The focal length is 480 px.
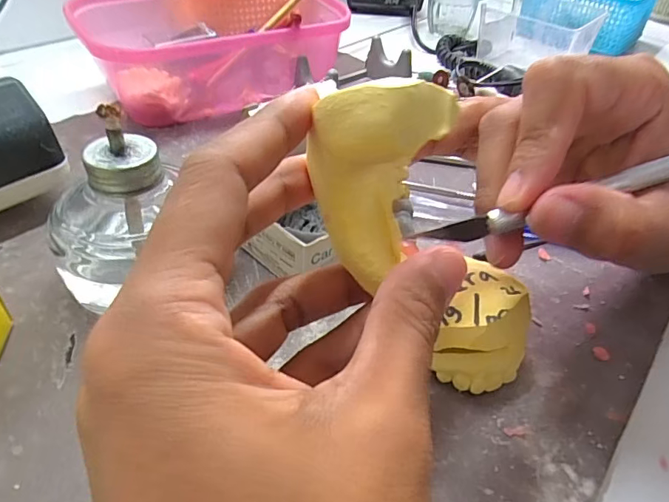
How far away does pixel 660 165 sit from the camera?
155mm

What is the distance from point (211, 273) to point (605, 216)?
113mm

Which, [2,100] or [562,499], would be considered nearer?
[562,499]

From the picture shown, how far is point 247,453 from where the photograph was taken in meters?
0.084

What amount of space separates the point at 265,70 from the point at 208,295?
0.342m

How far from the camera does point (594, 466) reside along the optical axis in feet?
0.581

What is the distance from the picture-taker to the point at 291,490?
83 mm

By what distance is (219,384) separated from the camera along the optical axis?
90 millimetres

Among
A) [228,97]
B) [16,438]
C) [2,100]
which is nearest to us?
[16,438]

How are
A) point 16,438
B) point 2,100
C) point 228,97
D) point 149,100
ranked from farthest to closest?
point 228,97
point 149,100
point 2,100
point 16,438

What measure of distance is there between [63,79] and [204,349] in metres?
0.492

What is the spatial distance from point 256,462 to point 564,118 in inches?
5.01

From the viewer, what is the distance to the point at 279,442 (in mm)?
88

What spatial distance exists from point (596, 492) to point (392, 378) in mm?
121

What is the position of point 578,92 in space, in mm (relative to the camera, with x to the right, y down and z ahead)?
(75, -48, 141)

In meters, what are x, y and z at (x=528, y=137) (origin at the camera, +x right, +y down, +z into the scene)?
(0.061, -0.036, 0.147)

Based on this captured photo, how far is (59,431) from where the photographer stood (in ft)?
0.606

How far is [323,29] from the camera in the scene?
0.360 meters

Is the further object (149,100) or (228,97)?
(228,97)

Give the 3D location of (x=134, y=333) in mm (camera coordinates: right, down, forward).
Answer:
(-37, 15, 91)

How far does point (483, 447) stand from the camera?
182 mm

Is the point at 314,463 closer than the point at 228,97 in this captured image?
Yes
